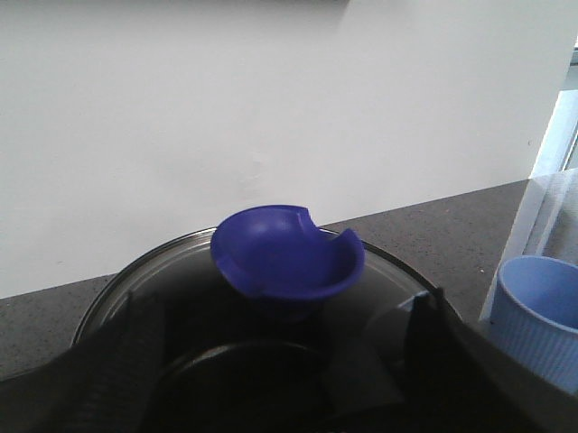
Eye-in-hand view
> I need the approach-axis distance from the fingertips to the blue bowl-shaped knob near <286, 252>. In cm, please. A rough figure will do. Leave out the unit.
6
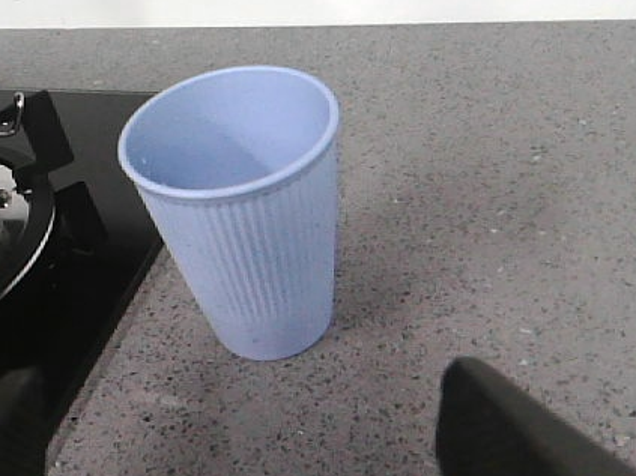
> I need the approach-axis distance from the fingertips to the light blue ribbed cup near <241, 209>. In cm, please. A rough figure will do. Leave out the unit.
13
